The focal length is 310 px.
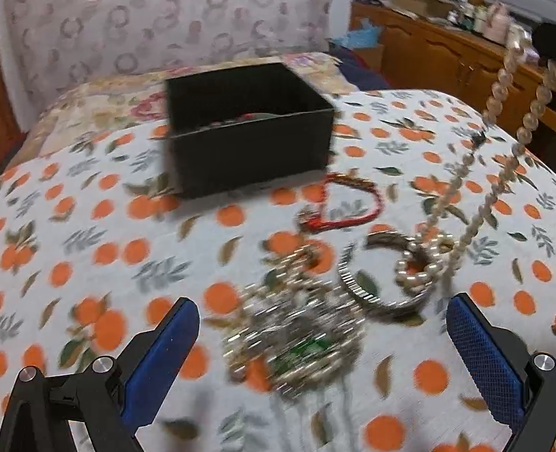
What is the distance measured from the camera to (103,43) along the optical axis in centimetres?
147.3

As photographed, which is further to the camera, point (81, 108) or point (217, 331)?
point (81, 108)

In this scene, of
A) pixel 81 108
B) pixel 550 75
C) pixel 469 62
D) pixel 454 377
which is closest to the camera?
pixel 550 75

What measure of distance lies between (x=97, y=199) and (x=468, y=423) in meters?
0.309

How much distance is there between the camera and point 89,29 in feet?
4.474

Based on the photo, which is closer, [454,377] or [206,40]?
[454,377]

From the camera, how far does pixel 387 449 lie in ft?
0.374

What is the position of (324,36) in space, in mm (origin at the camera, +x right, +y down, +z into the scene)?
(294, -1351, 1897)

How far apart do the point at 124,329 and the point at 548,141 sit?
1654mm

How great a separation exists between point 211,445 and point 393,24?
2050 millimetres

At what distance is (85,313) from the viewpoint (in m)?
0.165

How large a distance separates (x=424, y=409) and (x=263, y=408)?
0.269 feet

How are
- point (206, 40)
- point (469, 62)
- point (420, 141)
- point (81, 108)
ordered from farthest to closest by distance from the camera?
point (206, 40) → point (469, 62) → point (81, 108) → point (420, 141)

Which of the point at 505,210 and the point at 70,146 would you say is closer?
the point at 505,210

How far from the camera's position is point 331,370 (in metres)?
0.136

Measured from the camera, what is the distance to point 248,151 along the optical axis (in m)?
0.221

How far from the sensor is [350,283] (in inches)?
7.08

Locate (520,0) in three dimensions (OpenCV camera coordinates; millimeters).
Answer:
(1318, -1293, 973)

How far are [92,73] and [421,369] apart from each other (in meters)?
2.207

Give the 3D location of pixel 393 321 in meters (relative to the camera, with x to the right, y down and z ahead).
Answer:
(0.065, 0.056, 0.164)

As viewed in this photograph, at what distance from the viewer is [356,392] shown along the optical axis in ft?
0.450

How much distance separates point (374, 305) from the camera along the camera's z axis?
167 millimetres

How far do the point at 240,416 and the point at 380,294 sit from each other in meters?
0.108
